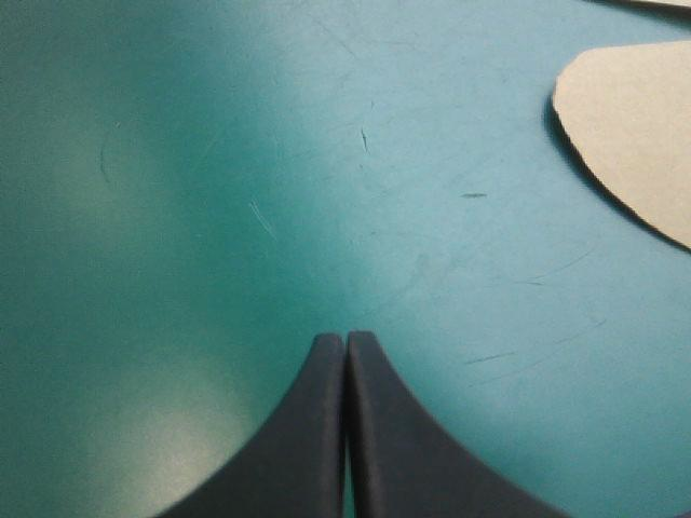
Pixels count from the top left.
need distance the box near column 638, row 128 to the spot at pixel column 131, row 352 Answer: roughly 20.6 cm
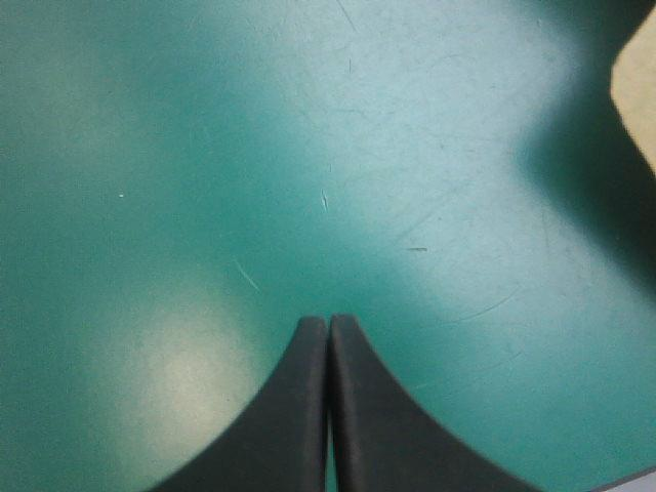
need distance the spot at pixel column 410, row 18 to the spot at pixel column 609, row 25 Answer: roughly 9.0 cm
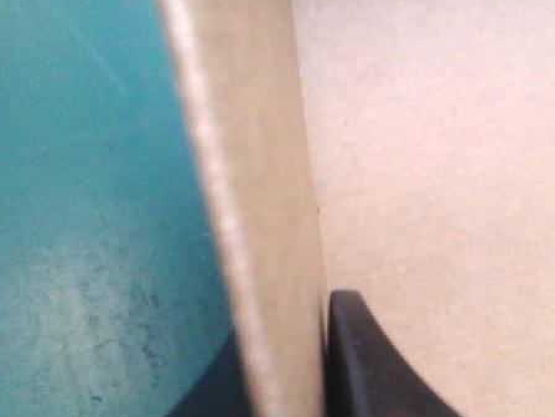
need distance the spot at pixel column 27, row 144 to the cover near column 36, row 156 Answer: roughly 0.5 cm
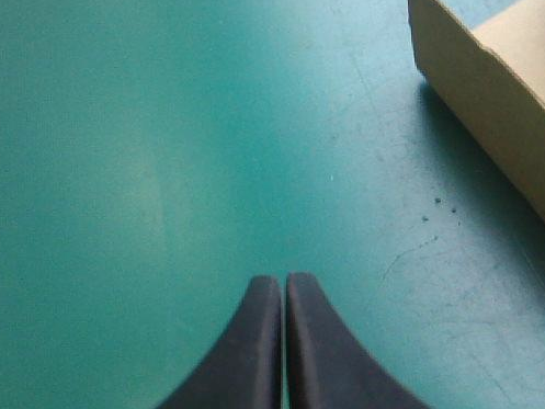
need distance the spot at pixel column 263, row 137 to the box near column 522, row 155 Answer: roughly 16.1 cm
